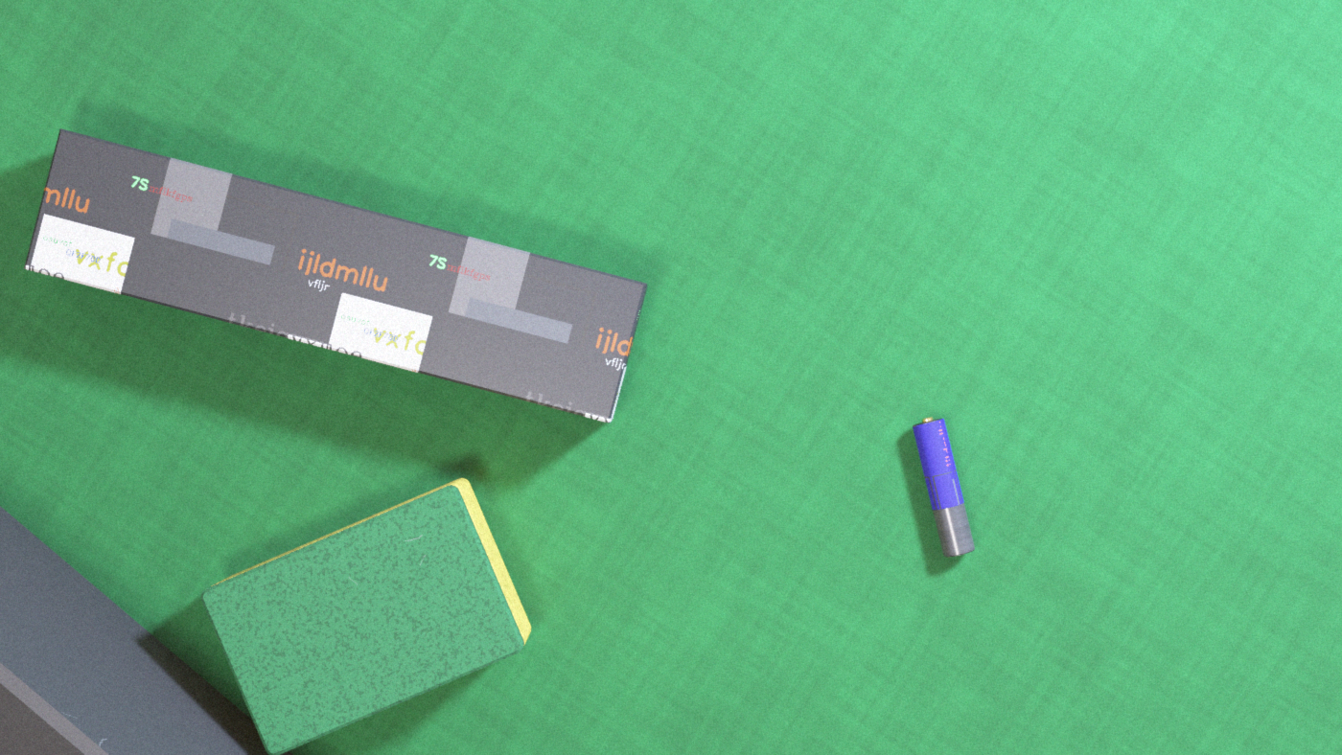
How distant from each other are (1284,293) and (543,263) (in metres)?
0.243

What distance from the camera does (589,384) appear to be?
0.642 meters

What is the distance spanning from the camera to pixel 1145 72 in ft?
2.214

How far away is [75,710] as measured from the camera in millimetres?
567

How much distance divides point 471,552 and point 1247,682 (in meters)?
0.258

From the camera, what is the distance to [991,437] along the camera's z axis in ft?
2.220

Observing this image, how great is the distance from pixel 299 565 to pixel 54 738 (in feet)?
0.366

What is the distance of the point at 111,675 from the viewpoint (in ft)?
2.013

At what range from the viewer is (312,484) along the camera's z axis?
0.677 m

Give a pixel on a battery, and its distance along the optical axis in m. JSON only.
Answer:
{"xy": [943, 487], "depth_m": 0.666}

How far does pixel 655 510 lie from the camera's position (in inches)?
26.65

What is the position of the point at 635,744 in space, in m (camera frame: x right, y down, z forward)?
(-0.012, 0.120, 0.678)

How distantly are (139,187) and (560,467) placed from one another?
0.524 feet

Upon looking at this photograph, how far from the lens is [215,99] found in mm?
675

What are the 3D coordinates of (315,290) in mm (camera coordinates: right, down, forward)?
(-110, -27, 641)
